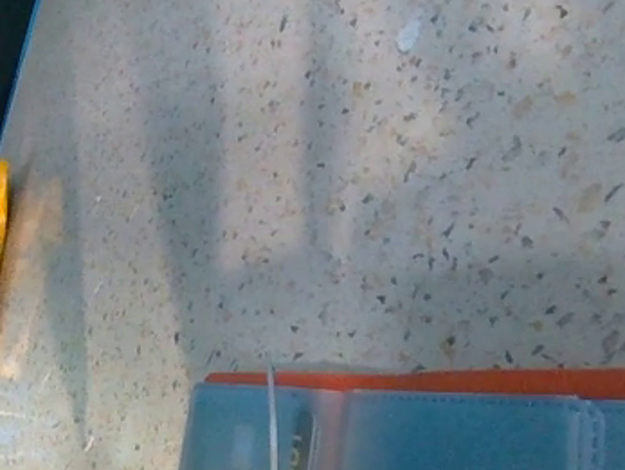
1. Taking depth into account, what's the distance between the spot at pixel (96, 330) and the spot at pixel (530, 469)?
221 millimetres
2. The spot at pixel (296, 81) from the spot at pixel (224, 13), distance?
72 millimetres
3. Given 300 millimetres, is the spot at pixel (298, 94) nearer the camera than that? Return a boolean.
True
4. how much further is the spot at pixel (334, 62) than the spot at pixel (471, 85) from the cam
44 millimetres
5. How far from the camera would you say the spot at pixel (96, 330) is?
285 millimetres
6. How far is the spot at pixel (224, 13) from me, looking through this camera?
268 millimetres
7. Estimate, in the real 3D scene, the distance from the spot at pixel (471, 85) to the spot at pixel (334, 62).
54 millimetres
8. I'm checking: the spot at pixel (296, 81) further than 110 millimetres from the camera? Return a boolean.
True
